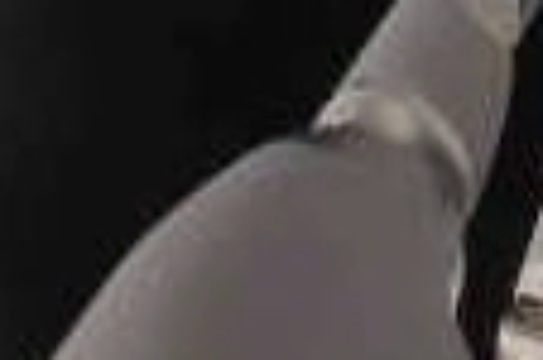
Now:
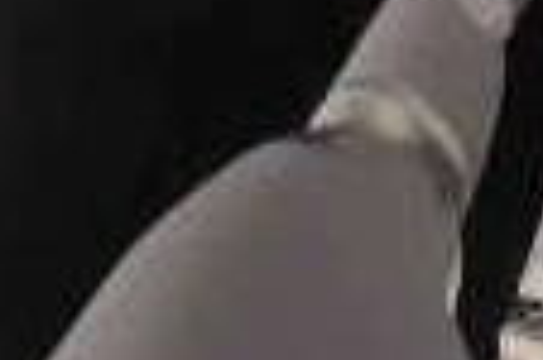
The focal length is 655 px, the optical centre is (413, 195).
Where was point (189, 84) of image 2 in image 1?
[223, 82]
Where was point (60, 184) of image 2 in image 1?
[93, 182]
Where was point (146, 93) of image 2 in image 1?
[179, 91]
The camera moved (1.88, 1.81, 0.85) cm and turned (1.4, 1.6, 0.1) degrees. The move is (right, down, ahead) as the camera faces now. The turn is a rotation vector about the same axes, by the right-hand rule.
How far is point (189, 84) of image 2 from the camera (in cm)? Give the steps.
Same point in image 1: (223, 82)
Lens distortion: too large to triangulate
Depth: about 82.6 cm
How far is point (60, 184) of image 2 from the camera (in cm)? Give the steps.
Same point in image 1: (93, 182)
Lens distortion: too large to triangulate
Depth: about 85.0 cm
